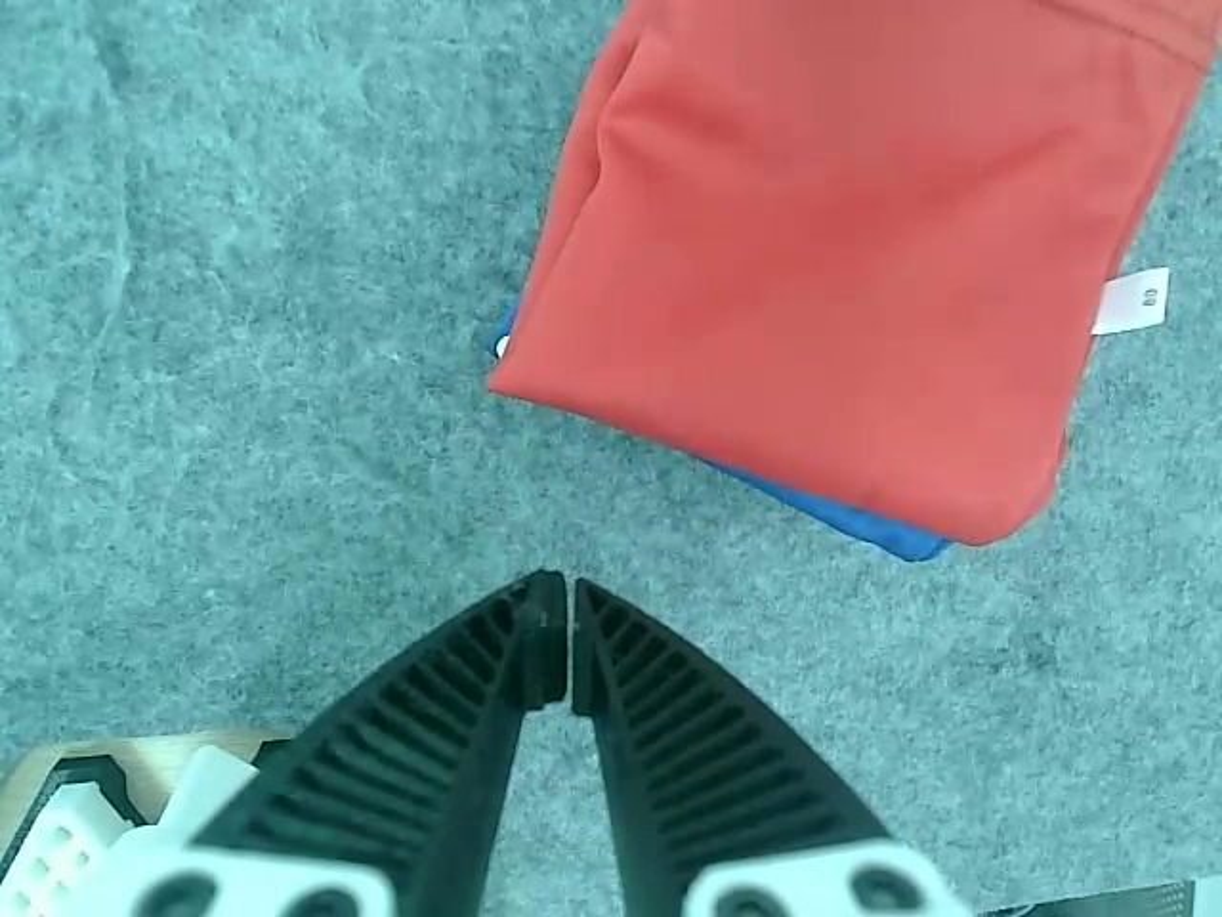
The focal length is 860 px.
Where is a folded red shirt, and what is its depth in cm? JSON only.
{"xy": [860, 251], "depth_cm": 21.5}
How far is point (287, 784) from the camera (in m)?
0.086
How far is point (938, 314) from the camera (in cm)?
21.6
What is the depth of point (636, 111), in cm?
21.0
